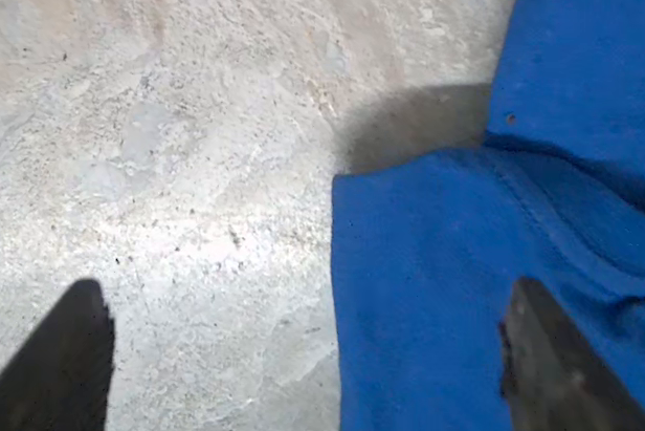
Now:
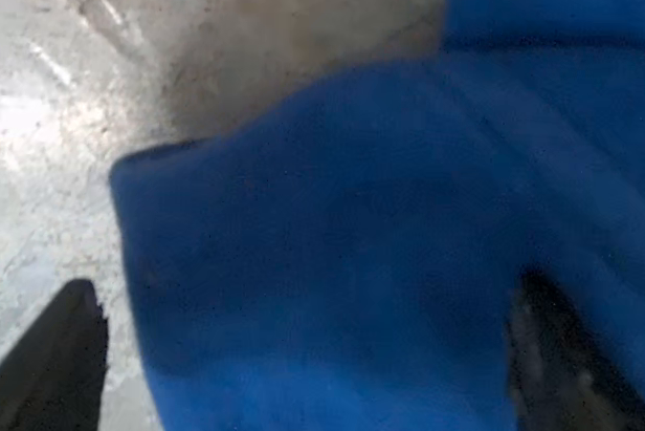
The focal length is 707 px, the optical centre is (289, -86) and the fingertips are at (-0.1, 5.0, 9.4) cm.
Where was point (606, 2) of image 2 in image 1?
[550, 136]
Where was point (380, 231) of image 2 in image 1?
[447, 228]
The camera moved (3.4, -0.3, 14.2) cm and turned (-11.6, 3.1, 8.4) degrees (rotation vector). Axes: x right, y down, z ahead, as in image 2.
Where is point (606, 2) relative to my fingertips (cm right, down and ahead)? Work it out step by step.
Match in image 1: (550, 136)
Lens distortion: small
Without the rotation = (550, 136) rotated by (11.6, -3.1, -8.4) degrees = (517, -51)
Parallax in x = 517 − 606 = -89 px
Pixels from centre = 517 − 289 = 228 px
Depth = (focal length × move right − pixels from centre × move ahead) ÷ parallax = (707 × 3.4 − 228 × 14.2) ÷ (-89) = (2403.8 − 3237.6) ÷ (-89) = -833.8 ÷ (-89) = 9.4 cm
Right of the camera = (x − centre x) × depth ÷ focal length = (606 − 289) × 9.4 ÷ 707 = 4.2 cm
Down from the camera = (y − centre y) × depth ÷ focal length = (2 − (-86)) × 9.4 ÷ 707 = 1.2 cm
From the fingertips = (right, down, depth) − fingertips = (4.2, 1.2, 9.4) − (-0.1, 5.0, 9.4) = (4.3, -3.8, 0.0) cm
Between the fingers? no
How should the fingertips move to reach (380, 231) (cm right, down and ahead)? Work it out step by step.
Match in image 1: (447, 228)
Lens distortion: small, but non-square pixels can throw off triangulation
Estimated depth ≈ 8.8 cm
Right of the camera ≈ 1.1 cm
Down from the camera ≈ 3.7 cm
From the fingertips = (right, down, depth) − fingertips = (1.1, 3.7, 8.8) − (-0.1, 5.0, 9.4) = (1.2, -1.3, -0.6) cm
Between the fingers? maybe
